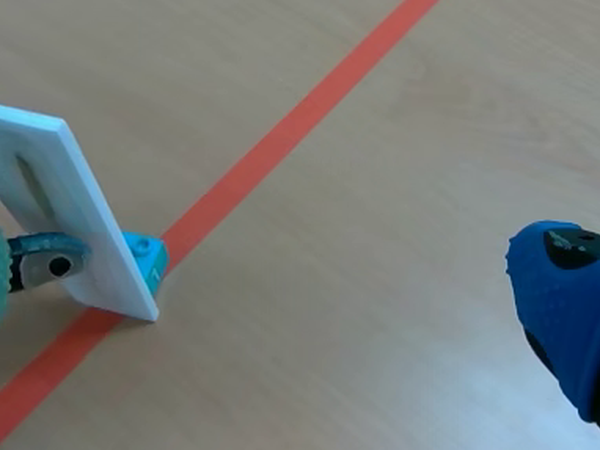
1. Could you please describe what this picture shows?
A pale wood-look surface is crossed diagonally by a red stripe, with a tilted white panel and a small light-blue piece at the left and a dark blue, black-patched gripper finger at the right.
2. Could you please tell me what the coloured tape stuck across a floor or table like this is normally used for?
Tape like this is normally used to mark out lines or boundaries on a surface.
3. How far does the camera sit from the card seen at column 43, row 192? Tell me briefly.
About 25.2 cm.
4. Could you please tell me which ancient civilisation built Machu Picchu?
Machu Picchu was built by the Inca civilisation.
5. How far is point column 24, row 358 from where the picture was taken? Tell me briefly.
About 31.5 cm.
